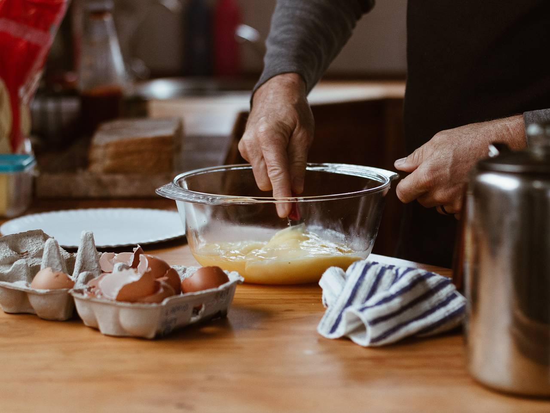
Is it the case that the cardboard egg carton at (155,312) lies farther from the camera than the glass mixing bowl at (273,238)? nope
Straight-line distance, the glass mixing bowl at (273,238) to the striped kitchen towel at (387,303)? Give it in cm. Best guess: 28 cm.
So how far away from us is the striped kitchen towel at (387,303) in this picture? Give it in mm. The striped kitchen towel at (387,303) sits about 1024 mm away.
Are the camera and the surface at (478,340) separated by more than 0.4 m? yep
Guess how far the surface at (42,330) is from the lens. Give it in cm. 108 cm.
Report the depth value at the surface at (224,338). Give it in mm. The depth is 1054 mm.
